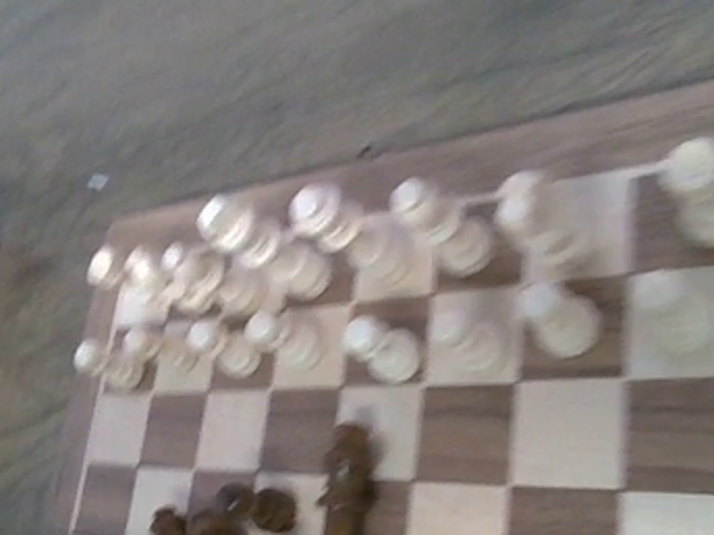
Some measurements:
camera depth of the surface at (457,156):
27.9 cm
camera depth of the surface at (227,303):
29.7 cm
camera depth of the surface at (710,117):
23.4 cm
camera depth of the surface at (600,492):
20.8 cm
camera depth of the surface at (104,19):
49.9 cm
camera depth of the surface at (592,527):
20.6 cm
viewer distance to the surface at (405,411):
24.9 cm
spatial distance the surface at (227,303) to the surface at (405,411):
8.5 cm
